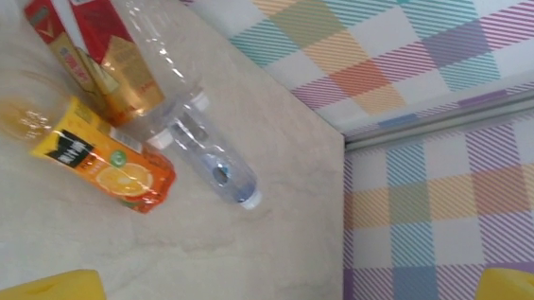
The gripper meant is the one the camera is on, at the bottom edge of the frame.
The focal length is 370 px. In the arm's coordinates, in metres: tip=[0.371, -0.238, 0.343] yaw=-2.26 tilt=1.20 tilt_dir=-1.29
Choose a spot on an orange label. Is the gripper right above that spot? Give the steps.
Orange label: pixel (103, 165)
Where the gripper would land: left of the image
Error right in the image ≈ 0.079 m
Error up in the image ≈ 0.120 m
Image right, in the arm's axes = (cos(yaw), sin(yaw)) = (cos(-2.26), sin(-2.26)) = (-0.636, -0.772)
Image up, in the arm's axes = (-sin(yaw), cos(yaw)) = (0.772, -0.636)
Move = error right × image right + error up × image up = 0.079 × (-0.636, -0.772) + 0.120 × (0.772, -0.636) = (0.042, -0.137) m
Target = tip + move = (0.371, -0.238) + (0.042, -0.137) = (0.413, -0.375) m
Length of the move = √(0.042² + (-0.137)²) = 0.143 m
Lined up (within 0.02 m)? 0.143 ≥ 0.02, so no
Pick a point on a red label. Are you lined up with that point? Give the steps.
Red label: pixel (89, 44)
Where the gripper would land: left of the image
Error right in the image ≈ 0.038 m
Error up in the image ≈ 0.226 m
Image right, in the arm's axes = (cos(yaw), sin(yaw)) = (cos(-2.26), sin(-2.26)) = (-0.636, -0.772)
Image up, in the arm's axes = (-sin(yaw), cos(yaw)) = (0.772, -0.636)
Move = error right × image right + error up × image up = 0.038 × (-0.636, -0.772) + 0.226 × (0.772, -0.636) = (0.150, -0.173) m
Target = tip + move = (0.371, -0.238) + (0.150, -0.173) = (0.521, -0.411) m
Length of the move = √(0.150² + (-0.173)²) = 0.229 m
Lined up (within 0.02 m)? 0.229 ≥ 0.02, so no
